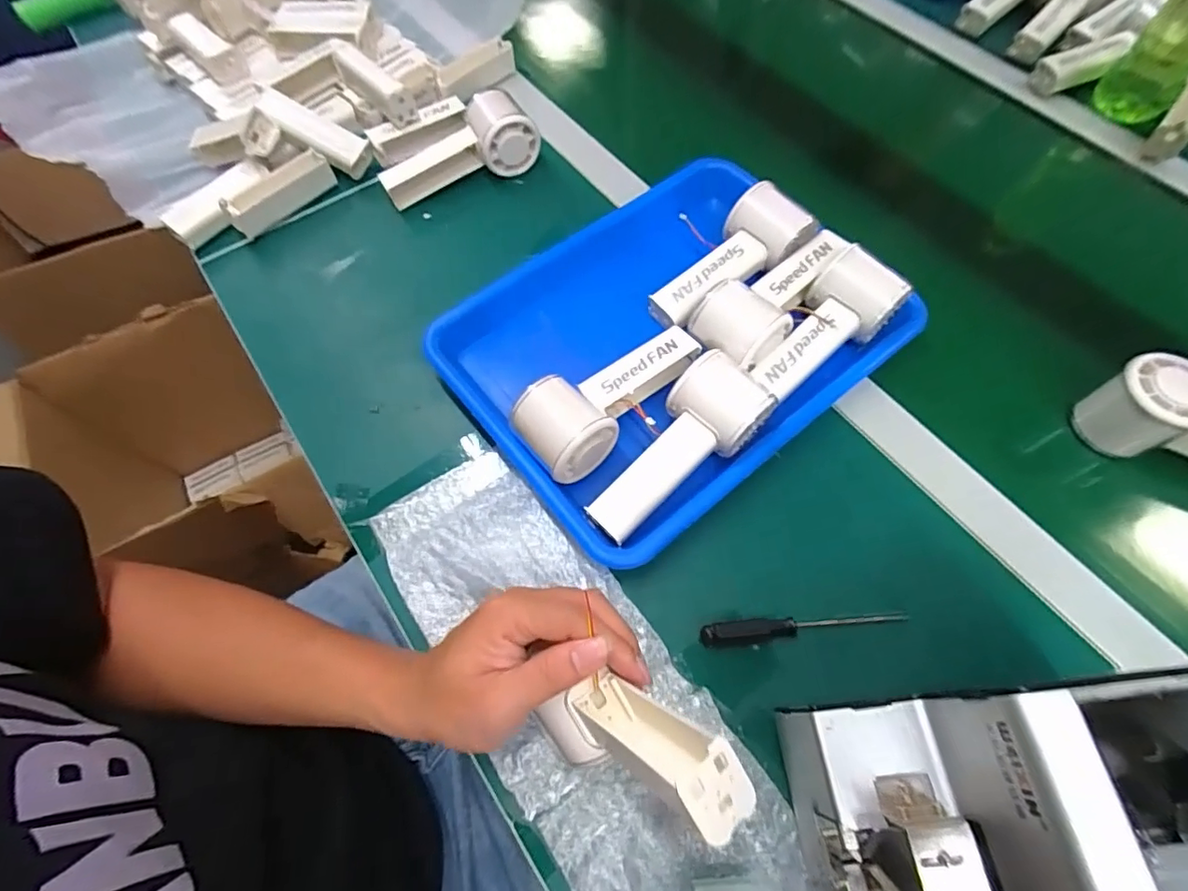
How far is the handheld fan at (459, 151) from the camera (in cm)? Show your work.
Endpoints: (399, 210), (521, 109)
Actual size ≈ 15.5 cm
Size in the image = sqrt((521 - 399)^2 + (210 - 109)^2) = 158 px
Focal length ≈ 550 px
Distance from the camera = focal length * actual size / size in the image = 550 * 15.5 / 158 = 54.0 cm
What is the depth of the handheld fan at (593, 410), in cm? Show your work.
Endpoints: (685, 331), (552, 478)
Actual size ≈ 14.7 cm
Size in the image = sqrt((685 - 552)^2 + (478 - 331)^2) = 198 px
Distance from the camera = focal length * actual size / size in the image = 550 * 14.7 / 198 = 40.8 cm
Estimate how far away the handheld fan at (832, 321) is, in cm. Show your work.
Endpoints: (884, 265), (769, 394)
Actual size ≈ 13.3 cm
Size in the image = sqrt((884 - 769)^2 + (394 - 265)^2) = 173 px
Distance from the camera = focal length * actual size / size in the image = 550 * 13.3 / 173 = 42.3 cm
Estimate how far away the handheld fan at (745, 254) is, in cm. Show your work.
Endpoints: (656, 317), (794, 202)
Actual size ≈ 14.9 cm
Size in the image = sqrt((794 - 656)^2 + (317 - 202)^2) = 180 px
Distance from the camera = focal length * actual size / size in the image = 550 * 14.9 / 180 = 45.5 cm
